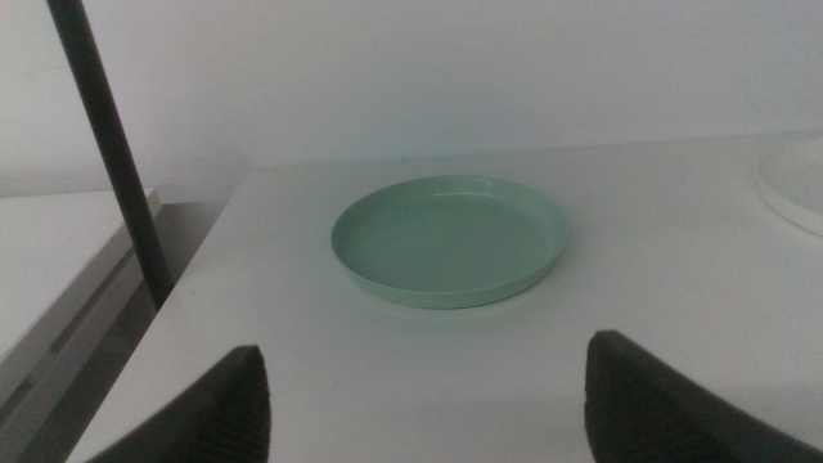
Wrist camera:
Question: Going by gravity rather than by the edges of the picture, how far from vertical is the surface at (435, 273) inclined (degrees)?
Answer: 90

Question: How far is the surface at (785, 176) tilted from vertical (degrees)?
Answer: 89

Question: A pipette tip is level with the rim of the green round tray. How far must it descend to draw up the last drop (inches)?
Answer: 0.7

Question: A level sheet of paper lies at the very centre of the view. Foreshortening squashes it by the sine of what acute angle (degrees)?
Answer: 29

